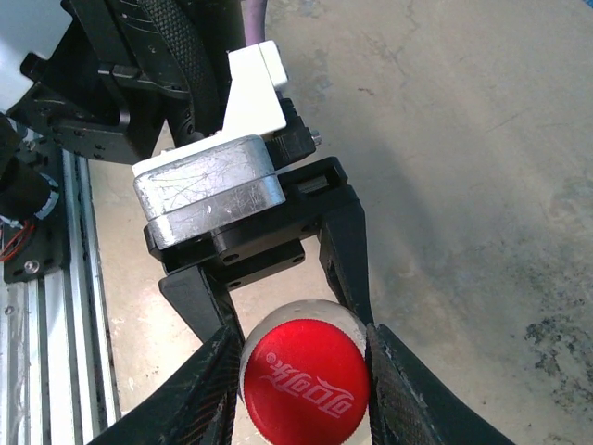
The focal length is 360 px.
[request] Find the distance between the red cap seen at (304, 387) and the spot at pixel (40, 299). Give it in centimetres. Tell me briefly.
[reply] Straight-line distance, the red cap seen at (304, 387) to the spot at pixel (40, 299): 42.4 centimetres.
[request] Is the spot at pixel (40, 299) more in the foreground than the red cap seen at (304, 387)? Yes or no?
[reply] No.
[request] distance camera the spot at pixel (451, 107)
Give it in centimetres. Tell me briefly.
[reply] The estimated depth of the spot at pixel (451, 107) from the camera is 44.4 centimetres.
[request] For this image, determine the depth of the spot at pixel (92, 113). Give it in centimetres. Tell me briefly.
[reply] From the viewpoint of this photo, the spot at pixel (92, 113) is 19.4 centimetres away.
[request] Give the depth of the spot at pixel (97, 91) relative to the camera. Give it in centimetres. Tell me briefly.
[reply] The spot at pixel (97, 91) sits 19.3 centimetres from the camera.
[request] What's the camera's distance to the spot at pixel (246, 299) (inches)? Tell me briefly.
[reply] The spot at pixel (246, 299) lies at roughly 14.5 inches from the camera.
